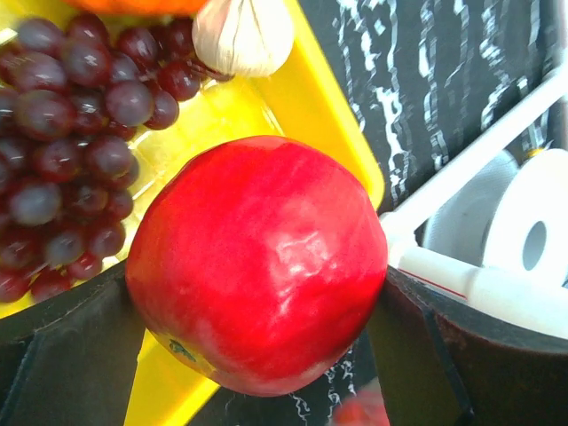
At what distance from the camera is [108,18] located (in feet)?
0.595

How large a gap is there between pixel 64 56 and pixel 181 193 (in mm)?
103

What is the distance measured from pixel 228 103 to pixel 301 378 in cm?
19.6

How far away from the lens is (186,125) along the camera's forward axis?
24.1cm

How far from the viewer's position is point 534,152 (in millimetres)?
504

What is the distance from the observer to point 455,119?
0.404 meters

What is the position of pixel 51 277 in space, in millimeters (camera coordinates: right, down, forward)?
(-117, 32, 185)

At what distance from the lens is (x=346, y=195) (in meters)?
0.106

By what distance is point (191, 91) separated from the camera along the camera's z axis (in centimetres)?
19.8

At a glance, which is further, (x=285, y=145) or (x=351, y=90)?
(x=351, y=90)

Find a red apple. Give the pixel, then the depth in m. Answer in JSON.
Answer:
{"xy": [256, 261], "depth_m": 0.090}

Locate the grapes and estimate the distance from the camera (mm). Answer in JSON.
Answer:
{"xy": [43, 133], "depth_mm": 150}

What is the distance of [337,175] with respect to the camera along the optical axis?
0.109 metres

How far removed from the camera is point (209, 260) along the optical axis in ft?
0.298

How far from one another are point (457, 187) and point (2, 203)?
1.189ft

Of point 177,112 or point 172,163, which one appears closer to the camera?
point 177,112

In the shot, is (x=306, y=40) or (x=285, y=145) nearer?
(x=285, y=145)

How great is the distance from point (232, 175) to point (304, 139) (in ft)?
0.591

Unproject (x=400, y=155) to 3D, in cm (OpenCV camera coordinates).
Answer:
(10.9, -5.4, 36.6)
